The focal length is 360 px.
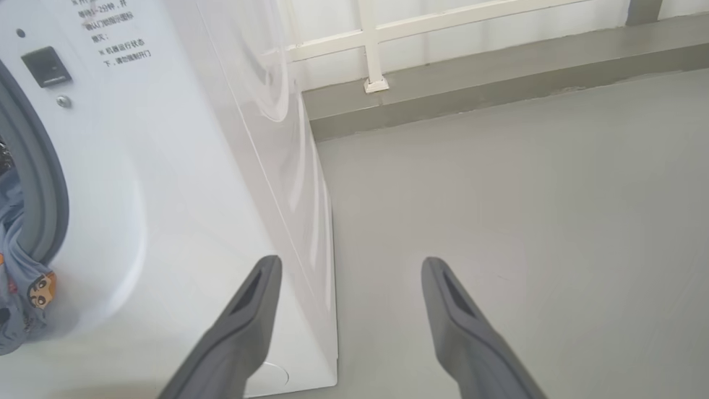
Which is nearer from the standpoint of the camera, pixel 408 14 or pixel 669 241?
pixel 669 241

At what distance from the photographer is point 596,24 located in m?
1.03

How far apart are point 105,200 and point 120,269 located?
0.08 metres

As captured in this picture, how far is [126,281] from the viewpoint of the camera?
0.31 m

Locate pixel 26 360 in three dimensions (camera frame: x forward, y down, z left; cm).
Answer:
(35.6, 17.9, 36.5)

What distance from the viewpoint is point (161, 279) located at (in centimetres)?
29.6

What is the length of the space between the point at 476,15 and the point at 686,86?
0.55 meters

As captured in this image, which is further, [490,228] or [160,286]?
[490,228]

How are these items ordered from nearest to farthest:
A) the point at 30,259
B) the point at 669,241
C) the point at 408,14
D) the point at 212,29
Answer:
the point at 212,29, the point at 30,259, the point at 669,241, the point at 408,14

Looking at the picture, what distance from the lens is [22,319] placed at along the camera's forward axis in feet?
0.94

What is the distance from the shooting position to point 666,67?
3.026 feet

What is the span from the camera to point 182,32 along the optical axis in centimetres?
19.1

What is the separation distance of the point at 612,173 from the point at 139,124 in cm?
78.4

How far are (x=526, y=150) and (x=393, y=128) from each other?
33.1cm

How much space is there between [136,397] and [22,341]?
175 millimetres

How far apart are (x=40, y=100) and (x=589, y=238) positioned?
27.32 inches

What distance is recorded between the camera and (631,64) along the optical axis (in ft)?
3.01

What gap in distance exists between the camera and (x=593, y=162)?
72.4 cm

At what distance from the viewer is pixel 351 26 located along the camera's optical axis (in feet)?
2.99

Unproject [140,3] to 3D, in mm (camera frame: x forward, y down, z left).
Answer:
(175, -101, 110)

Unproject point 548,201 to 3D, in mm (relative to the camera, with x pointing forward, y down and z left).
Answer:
(660, 4, -356)

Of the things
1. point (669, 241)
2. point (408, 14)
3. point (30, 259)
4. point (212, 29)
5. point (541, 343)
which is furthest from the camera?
point (408, 14)

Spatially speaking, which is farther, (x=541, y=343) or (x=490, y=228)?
(x=490, y=228)
